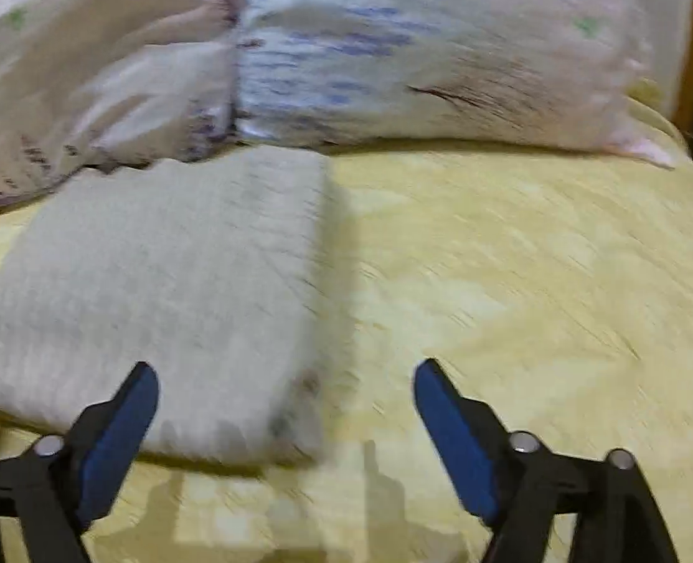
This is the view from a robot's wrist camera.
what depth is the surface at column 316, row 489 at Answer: It's roughly 16.8 cm from the lens.
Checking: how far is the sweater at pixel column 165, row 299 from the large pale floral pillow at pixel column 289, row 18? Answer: The distance is about 24.3 cm.
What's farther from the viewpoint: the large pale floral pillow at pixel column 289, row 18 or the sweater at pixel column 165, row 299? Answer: The more distant is the large pale floral pillow.
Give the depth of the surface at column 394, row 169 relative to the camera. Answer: 33.1 cm or so.
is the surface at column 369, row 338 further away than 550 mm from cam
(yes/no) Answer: No
